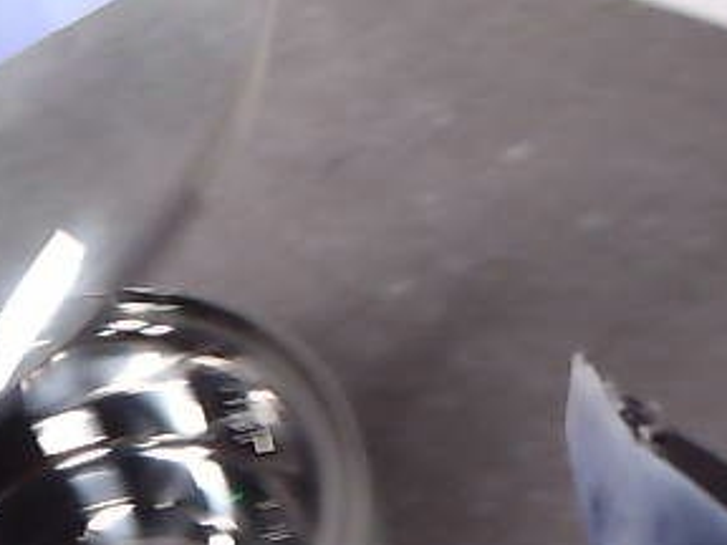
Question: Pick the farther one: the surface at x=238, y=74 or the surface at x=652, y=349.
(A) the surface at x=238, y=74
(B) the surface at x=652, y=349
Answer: A

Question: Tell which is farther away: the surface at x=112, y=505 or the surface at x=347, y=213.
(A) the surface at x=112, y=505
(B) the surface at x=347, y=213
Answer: B

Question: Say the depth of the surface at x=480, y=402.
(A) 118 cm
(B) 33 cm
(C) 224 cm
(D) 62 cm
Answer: D

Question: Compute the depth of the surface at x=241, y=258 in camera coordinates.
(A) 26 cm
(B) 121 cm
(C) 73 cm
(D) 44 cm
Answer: C

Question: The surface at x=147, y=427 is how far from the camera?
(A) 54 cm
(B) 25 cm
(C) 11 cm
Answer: A

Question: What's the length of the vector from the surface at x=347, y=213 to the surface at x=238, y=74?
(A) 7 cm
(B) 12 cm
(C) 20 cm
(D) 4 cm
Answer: C

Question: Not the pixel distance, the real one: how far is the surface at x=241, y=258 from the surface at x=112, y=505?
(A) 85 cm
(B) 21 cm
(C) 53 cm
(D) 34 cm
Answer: B

